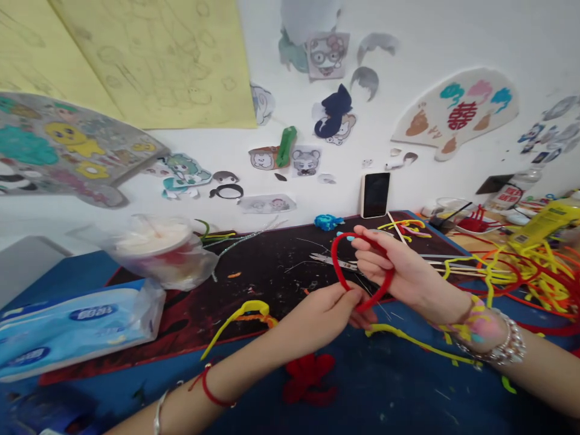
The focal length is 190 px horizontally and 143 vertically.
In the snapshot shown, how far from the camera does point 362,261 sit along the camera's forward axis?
0.210 m

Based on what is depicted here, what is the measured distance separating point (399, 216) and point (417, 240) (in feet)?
0.391

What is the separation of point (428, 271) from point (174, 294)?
0.388 meters

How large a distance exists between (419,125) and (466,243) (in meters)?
0.425

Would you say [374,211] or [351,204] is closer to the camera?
[351,204]

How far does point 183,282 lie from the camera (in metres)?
0.334

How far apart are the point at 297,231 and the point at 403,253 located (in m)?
0.341

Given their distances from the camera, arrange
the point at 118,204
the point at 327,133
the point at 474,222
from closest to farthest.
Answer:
1. the point at 327,133
2. the point at 118,204
3. the point at 474,222

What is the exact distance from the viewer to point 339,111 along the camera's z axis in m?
0.363

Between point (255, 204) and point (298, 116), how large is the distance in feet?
0.859

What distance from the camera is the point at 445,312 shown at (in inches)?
6.30

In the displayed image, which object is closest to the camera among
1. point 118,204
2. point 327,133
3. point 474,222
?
point 327,133

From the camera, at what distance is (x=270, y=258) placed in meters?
0.410

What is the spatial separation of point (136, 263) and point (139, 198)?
0.224m

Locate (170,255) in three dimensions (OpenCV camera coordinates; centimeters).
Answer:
(-16.4, 7.1, 28.9)

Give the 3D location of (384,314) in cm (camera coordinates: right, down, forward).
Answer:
(15.2, 20.7, 28.2)

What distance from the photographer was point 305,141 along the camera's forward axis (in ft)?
1.292

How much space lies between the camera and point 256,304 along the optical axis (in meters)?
0.299

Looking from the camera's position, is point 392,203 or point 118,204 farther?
point 392,203

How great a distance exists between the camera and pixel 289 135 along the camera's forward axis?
37.3cm

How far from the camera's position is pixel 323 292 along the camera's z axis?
19.8 cm

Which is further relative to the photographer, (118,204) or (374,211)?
(374,211)

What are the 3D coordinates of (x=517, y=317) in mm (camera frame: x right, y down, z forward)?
(384, 223, 268)
